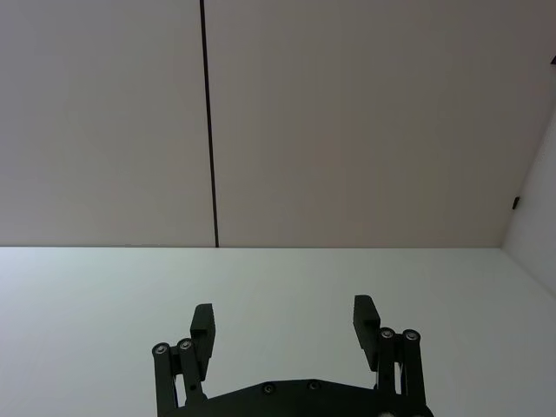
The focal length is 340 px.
### Which of the surface at x=114, y=155 or the surface at x=166, y=38 is the shorter distance from the camera?
the surface at x=166, y=38

### Work out how far the surface at x=209, y=238 is from the camera's viewpoint.
Its depth is about 46.8 centimeters.

### What's the range from the camera to the surface at x=136, y=326?
It's 35.3 centimeters away.

### Any idea how far the surface at x=114, y=155 is from the surface at x=495, y=82?
roughly 44.1 centimeters

